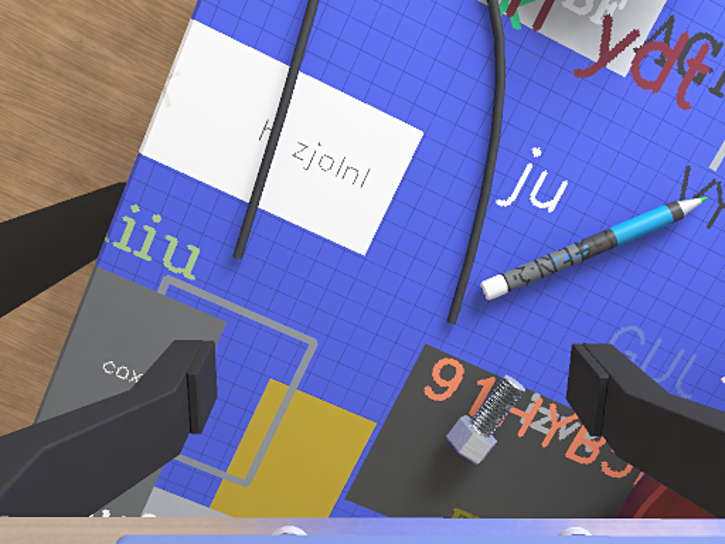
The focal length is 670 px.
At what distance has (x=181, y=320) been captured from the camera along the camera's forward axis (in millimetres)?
301

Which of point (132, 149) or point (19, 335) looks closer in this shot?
point (132, 149)

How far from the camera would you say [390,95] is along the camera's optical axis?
279mm

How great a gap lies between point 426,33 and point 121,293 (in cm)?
17.4

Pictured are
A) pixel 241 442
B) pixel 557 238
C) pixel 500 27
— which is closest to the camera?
pixel 500 27

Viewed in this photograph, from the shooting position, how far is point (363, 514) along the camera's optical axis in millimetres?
327

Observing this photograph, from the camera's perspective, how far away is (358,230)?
0.29 metres

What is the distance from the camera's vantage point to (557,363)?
0.31m

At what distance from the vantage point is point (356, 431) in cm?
31.6

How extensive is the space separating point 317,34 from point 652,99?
14.3 cm

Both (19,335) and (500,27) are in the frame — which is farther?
(19,335)

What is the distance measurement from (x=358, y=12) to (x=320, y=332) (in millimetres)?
138

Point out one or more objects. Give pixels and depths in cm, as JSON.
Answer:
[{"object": "pen", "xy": [588, 247], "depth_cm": 28.8}, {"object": "bolt", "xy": [482, 424], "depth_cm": 30.2}]

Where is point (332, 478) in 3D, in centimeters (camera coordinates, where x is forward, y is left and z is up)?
(32.2, 1.5, -10.0)

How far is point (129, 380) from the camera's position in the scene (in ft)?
1.01

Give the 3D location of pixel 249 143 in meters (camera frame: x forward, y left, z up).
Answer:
(0.282, 0.048, 0.054)

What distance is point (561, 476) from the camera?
32.5 cm

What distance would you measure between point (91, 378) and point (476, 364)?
178mm
